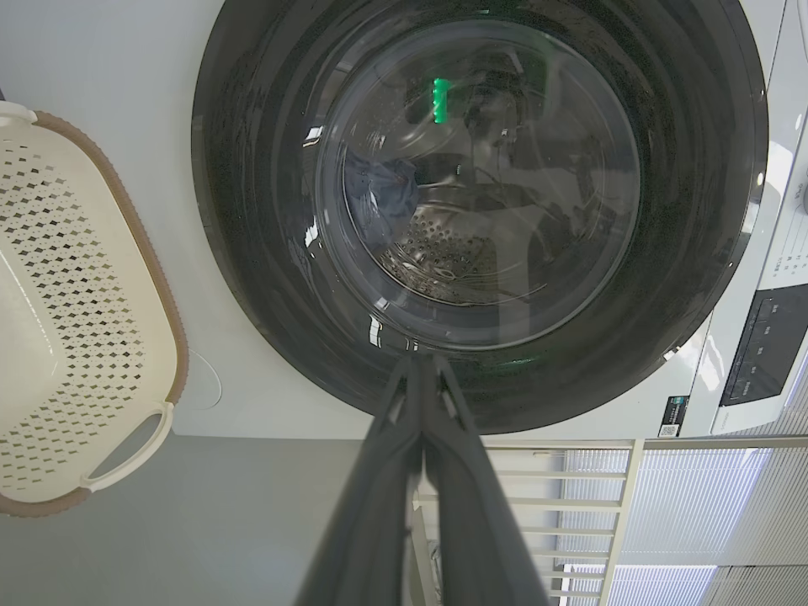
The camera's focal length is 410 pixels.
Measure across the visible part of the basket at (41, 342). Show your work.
Physical span ≈ 30.5 cm
Opposite edges: (41, 113), (41, 514)
Apparent span = 514 − 113 = 401 px
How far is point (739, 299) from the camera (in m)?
0.376
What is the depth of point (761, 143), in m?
0.293
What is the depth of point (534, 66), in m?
0.331
